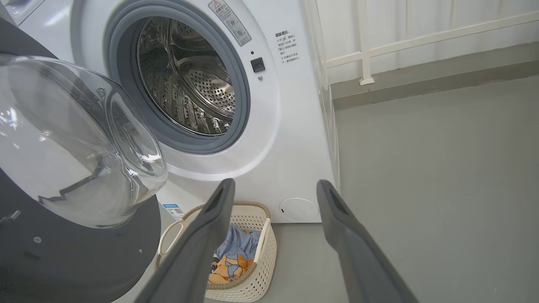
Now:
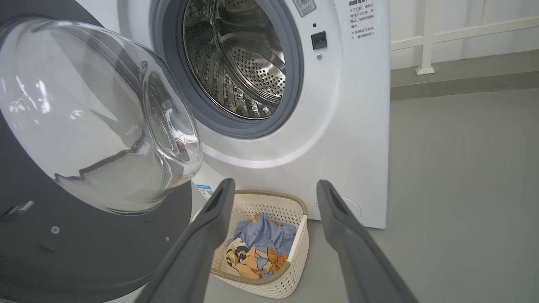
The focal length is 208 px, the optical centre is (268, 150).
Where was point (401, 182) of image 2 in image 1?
[352, 179]
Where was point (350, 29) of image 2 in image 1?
[280, 55]
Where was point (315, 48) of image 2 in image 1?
[255, 71]
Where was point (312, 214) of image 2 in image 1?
[276, 217]
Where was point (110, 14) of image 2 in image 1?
[63, 45]
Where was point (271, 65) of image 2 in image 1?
[227, 85]
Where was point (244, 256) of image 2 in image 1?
[215, 267]
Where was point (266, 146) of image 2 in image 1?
[226, 159]
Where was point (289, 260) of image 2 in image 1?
[255, 260]
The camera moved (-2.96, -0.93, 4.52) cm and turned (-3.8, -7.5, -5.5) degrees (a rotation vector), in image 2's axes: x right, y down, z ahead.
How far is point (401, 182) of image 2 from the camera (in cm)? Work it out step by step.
Same point in image 1: (352, 179)
Lens distortion: small
With the camera's turn undone = (352, 179) rotated by (3.8, 7.5, 5.5) degrees = (382, 176)
Disparity in x = 382 - 401 = -19 px
Pixels from centre = 382 - 268 = 114 px
Depth = (focal length × move right - pixels from centre × move ahead) / disparity = (208 × (-2.96) - 114 × 4.52) / (-19) = (-615.68 - 515.28) / (-19) = -1130.96 / (-19) = 59.5 cm
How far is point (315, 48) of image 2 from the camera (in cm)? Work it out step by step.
Same point in image 1: (255, 71)
Lens distortion: small
With the camera's turn undone = (255, 71) rotated by (3.8, 7.5, 5.5) degrees = (291, 55)
Disparity in x = 291 - 315 = -24 px
Pixels from centre = 291 - 268 = 23 px
Depth = (focal length × move right - pixels from centre × move ahead) / disparity = (208 × (-2.96) - 23 × 4.52) / (-24) = (-615.68 - 103.96) / (-24) = -719.64 / (-24) = 30.0 cm
